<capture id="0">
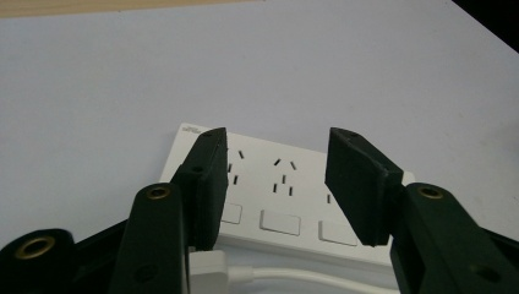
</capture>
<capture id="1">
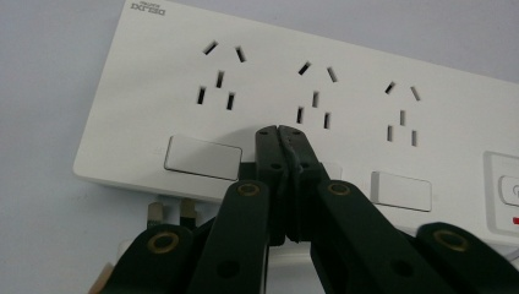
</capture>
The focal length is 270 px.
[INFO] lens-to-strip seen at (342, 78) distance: 126 millimetres
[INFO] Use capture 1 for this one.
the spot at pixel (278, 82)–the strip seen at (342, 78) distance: 31 millimetres
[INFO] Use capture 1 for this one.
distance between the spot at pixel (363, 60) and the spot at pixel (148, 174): 111 millimetres
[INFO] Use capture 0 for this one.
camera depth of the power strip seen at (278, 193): 205 millimetres
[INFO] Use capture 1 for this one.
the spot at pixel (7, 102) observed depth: 124 millimetres
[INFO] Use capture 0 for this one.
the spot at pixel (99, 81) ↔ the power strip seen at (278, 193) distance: 208 millimetres
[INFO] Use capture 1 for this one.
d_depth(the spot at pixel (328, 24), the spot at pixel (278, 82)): 40 millimetres
